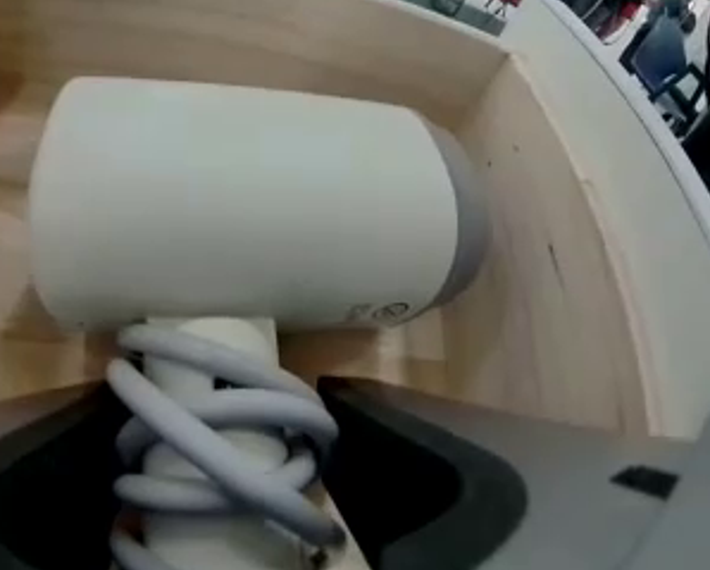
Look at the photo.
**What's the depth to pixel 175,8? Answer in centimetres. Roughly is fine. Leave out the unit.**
10

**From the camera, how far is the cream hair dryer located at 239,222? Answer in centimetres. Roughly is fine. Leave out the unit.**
7

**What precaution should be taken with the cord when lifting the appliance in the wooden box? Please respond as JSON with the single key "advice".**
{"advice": "Grasp the appliance by its body or handle rather than pulling on the cord, and ensure that the wrapped cord does not snag."}

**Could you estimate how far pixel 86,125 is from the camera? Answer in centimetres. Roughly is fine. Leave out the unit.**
5

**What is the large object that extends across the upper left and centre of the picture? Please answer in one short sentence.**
It is a hair dryer.

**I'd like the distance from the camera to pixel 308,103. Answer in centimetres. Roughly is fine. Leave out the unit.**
8

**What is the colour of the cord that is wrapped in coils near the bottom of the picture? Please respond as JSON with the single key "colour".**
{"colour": "grey"}

